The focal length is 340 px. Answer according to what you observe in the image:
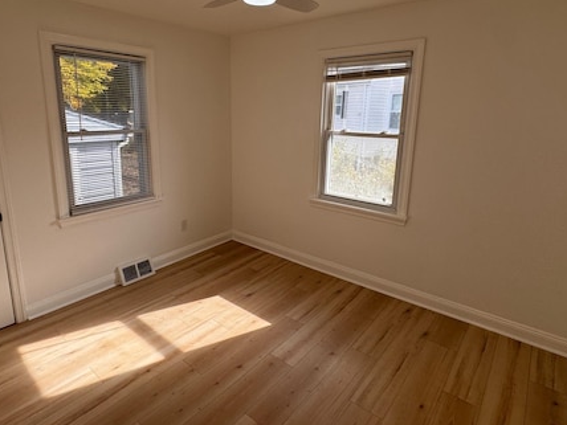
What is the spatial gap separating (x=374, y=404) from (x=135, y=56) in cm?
322

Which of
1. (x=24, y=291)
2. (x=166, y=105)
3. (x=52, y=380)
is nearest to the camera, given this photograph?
(x=52, y=380)

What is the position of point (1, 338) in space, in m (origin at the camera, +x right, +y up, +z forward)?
(-2.06, -0.91, 2.38)

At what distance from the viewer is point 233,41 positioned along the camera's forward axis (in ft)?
12.0

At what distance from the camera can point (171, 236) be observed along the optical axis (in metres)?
3.62

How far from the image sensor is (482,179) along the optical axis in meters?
2.59

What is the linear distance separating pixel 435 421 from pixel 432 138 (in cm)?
190

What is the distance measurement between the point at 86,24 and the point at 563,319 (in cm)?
414

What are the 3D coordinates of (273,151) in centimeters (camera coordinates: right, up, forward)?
(-13, 69, 368)

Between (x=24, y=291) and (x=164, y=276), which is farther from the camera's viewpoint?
(x=164, y=276)

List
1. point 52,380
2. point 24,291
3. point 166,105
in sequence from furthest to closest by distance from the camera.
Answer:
point 166,105 > point 24,291 > point 52,380

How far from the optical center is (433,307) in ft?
9.97

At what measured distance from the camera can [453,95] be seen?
2.56m

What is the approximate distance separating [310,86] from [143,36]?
1632 mm

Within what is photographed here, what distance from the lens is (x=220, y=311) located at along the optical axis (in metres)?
2.85

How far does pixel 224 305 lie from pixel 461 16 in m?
2.88

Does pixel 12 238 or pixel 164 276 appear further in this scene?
pixel 164 276

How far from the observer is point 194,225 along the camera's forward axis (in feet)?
12.7

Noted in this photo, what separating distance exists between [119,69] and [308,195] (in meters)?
2.17

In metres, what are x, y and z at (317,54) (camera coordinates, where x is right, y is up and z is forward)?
(0.31, 1.51, 3.10)

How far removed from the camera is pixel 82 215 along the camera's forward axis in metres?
2.77

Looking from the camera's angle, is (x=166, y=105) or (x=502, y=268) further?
(x=166, y=105)

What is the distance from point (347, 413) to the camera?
201 centimetres
